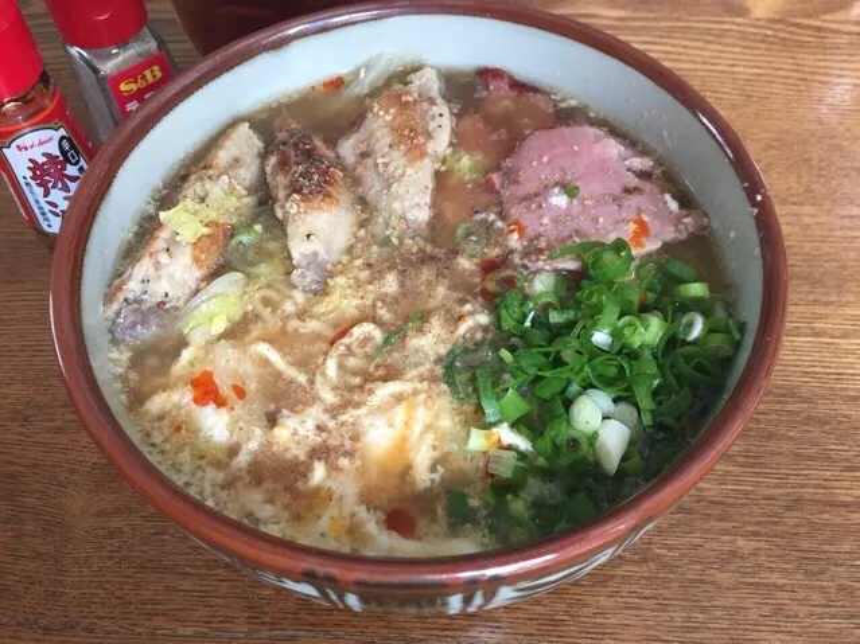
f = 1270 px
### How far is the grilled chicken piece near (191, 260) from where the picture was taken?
13.8 in.

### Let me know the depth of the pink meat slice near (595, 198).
14.4 in.

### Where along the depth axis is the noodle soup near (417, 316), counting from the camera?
13.8 in.

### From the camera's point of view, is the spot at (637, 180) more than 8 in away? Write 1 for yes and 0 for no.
1

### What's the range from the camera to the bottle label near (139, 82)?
15.2 in.

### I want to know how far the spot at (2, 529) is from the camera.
13.4 in.

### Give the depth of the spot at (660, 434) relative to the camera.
12.8 in.

